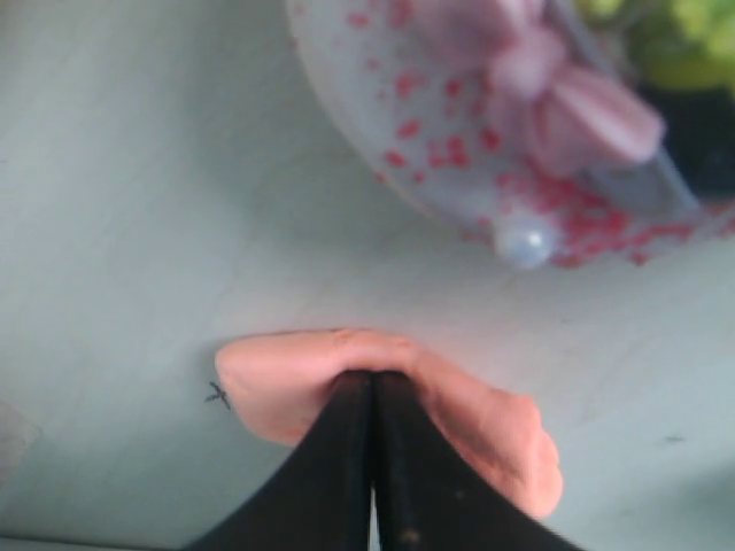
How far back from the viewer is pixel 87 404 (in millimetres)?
132

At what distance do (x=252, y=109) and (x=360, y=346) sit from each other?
0.05 metres

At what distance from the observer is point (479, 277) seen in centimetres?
9.9

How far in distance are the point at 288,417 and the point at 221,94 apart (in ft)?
0.22

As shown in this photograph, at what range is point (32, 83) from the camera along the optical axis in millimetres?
87

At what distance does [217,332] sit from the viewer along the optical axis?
4.47 inches

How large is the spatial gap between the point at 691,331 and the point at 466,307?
0.04m

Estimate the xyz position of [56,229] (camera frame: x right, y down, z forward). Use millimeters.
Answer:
(-56, -5, 103)

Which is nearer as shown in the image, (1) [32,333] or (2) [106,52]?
(2) [106,52]

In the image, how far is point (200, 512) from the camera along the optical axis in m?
0.15

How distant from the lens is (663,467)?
0.12 meters

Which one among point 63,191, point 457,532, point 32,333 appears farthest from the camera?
point 32,333

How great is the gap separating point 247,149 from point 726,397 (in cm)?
10.0

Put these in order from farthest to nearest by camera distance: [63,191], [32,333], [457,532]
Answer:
[32,333], [63,191], [457,532]

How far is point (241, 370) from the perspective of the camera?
111 mm

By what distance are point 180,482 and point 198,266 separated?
0.07 m

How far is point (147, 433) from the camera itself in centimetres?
13.6

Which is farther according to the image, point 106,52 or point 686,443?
point 686,443

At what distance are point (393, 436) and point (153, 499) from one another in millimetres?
96

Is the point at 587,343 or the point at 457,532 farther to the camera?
the point at 587,343

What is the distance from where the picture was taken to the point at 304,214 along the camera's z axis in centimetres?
9.5

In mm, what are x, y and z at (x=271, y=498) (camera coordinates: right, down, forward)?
(-12, 30, 71)

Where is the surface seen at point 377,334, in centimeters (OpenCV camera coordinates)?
(0.2, 1.5, 11.0)
